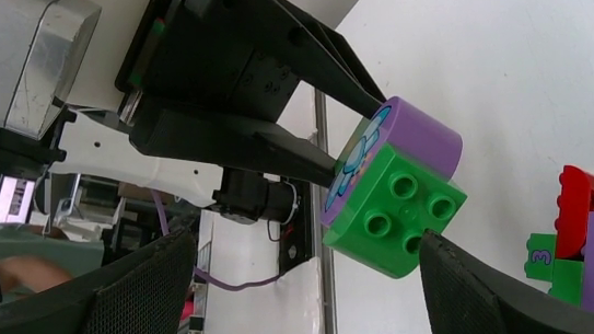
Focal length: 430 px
[request] Where does the green square brick at 398,199 sit laterally compared with the fingertips? (Unit: cm) Roughly is fine.
[reply] Right 3cm
[request] What's the range from the camera to the green square brick at 398,199? (Unit: cm) Roughly is fine.
[reply] About 15cm
